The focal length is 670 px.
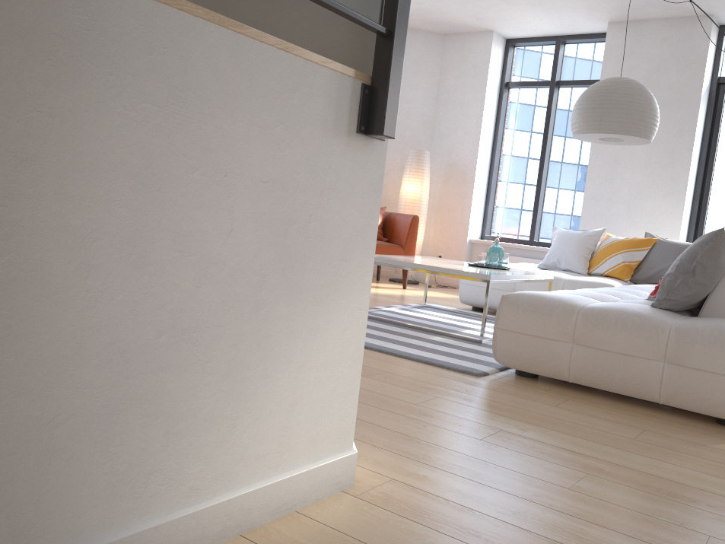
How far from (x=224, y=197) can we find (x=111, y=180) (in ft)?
0.82

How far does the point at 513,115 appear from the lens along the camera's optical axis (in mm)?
8105

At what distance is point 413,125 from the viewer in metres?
8.18

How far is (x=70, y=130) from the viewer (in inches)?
41.3

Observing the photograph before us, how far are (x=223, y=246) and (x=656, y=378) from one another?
91.5 inches

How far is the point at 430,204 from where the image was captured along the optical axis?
8.24 m

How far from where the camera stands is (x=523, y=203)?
8022 millimetres

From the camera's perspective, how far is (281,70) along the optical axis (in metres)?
1.39

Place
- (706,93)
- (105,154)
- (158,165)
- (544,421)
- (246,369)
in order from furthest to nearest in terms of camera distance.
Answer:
(706,93) → (544,421) → (246,369) → (158,165) → (105,154)

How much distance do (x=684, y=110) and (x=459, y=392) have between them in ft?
16.3

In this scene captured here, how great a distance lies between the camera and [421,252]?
27.3ft

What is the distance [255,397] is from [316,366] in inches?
8.0

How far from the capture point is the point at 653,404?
10.3ft

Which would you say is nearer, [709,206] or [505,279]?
[505,279]

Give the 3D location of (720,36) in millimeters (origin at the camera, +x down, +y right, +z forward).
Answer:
(-2342, 3558, 6674)

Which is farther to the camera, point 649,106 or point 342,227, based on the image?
point 649,106

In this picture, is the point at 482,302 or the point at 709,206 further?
the point at 709,206

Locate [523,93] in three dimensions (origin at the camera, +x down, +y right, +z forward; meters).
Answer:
(-2.13, 1.91, 8.03)

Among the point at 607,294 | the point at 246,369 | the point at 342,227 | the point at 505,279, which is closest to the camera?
the point at 246,369

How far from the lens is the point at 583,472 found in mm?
2107

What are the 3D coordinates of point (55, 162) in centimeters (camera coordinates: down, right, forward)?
(-17, -47, 104)

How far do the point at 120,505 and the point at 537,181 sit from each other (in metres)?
7.17

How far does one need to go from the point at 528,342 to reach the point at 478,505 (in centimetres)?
164
